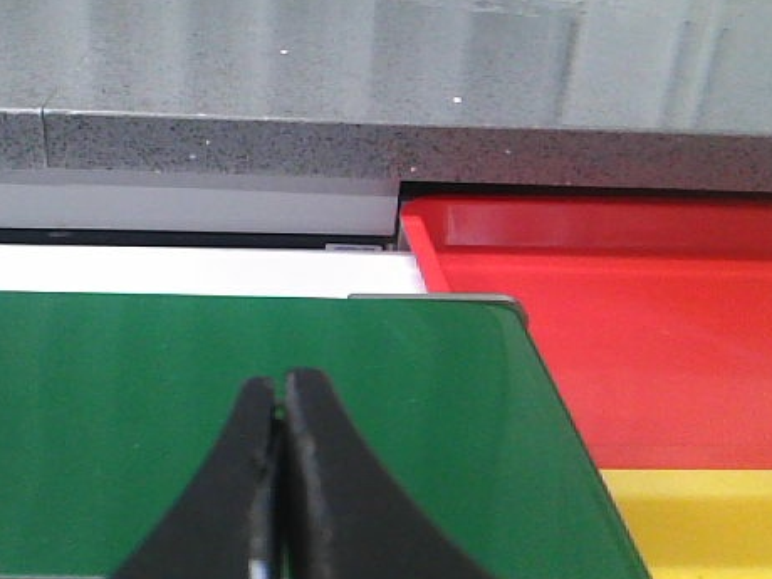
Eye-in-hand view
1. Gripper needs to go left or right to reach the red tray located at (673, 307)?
right
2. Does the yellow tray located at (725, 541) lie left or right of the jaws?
right
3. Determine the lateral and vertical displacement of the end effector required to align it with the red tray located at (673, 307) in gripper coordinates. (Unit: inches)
right: 9.0 in / down: 6.1 in
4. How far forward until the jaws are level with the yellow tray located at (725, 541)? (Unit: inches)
6.1 in
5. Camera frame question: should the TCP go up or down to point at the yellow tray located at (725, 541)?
down
